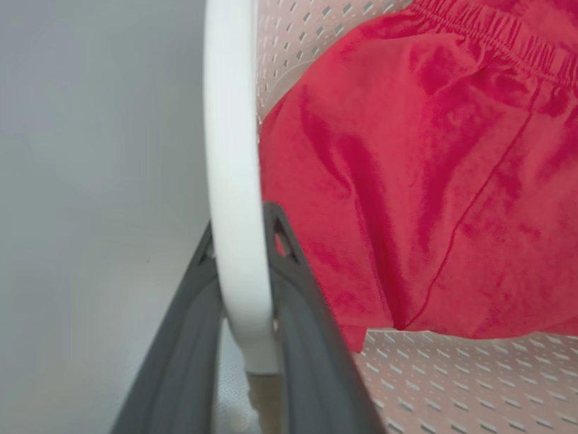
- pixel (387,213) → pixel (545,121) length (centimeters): 8.2
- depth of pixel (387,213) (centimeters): 16.8
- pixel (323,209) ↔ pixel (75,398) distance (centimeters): 32.3
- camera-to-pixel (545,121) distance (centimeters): 16.8
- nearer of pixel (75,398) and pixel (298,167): pixel (298,167)
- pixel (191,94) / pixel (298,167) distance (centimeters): 22.4
